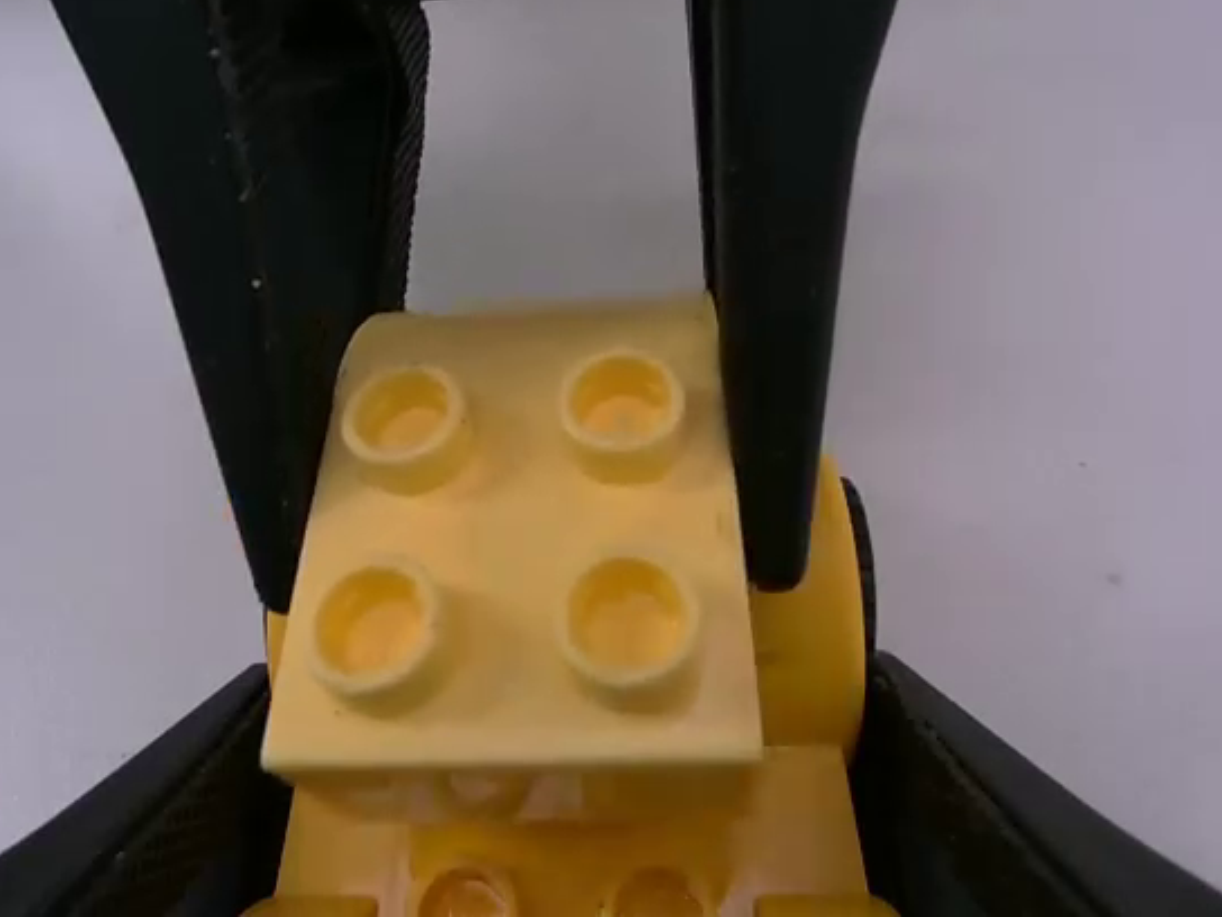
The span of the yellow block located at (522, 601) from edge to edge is 3.3 cm.
